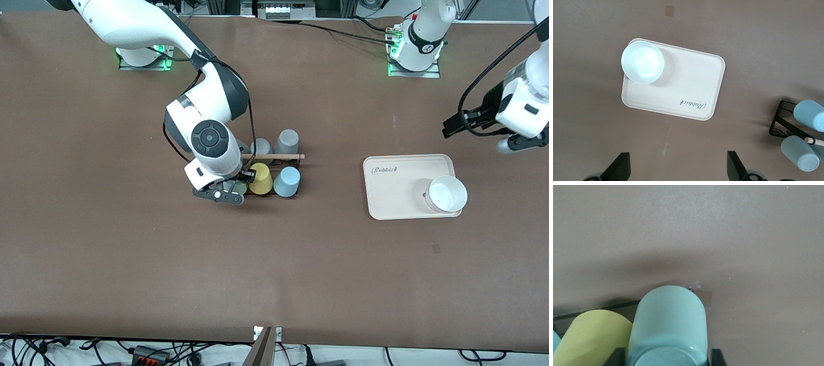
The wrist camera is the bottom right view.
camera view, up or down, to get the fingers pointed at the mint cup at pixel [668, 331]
Up
